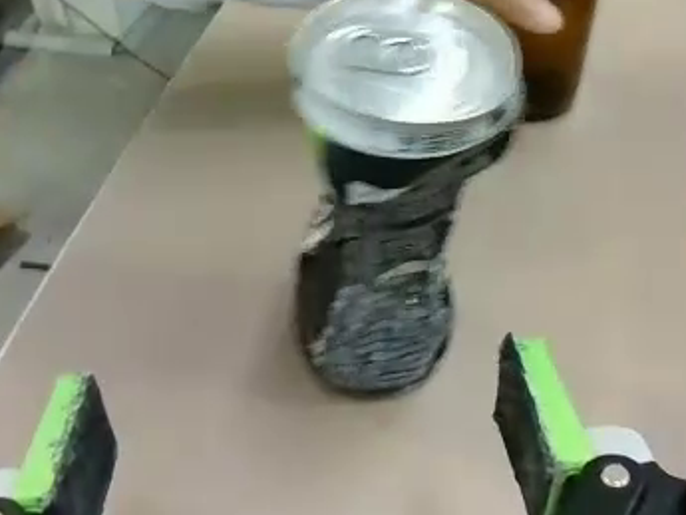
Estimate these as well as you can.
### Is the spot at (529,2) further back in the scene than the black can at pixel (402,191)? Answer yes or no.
Yes

